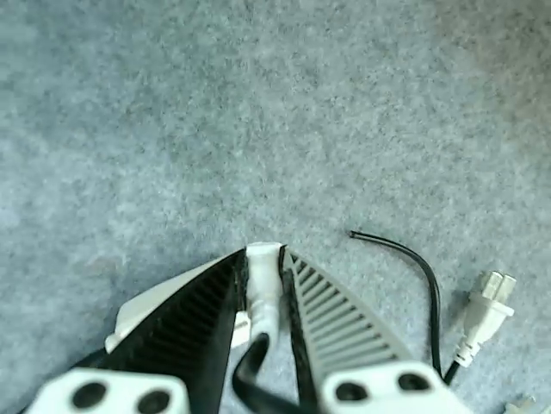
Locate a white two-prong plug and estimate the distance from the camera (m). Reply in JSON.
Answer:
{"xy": [263, 289], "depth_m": 0.121}

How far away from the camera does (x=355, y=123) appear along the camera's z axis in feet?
0.607

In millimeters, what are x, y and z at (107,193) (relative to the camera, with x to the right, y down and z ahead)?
(-64, -6, 148)

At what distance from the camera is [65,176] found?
0.463 feet

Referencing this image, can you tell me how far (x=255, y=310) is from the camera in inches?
4.60

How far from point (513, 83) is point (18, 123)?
23.9 cm

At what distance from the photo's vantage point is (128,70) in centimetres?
14.3

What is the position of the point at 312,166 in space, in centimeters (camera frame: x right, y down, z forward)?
(1.8, -2.0, 18.1)

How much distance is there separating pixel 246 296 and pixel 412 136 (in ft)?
0.421

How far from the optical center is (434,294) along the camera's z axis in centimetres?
22.5

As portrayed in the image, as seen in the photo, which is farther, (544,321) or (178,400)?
(544,321)

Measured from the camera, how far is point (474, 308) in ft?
0.735

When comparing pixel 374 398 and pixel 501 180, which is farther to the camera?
pixel 501 180

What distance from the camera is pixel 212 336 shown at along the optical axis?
0.313 feet

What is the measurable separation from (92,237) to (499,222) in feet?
0.728

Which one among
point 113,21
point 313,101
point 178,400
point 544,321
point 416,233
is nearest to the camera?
point 178,400

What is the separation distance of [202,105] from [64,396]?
115 mm

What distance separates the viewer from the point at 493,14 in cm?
20.3
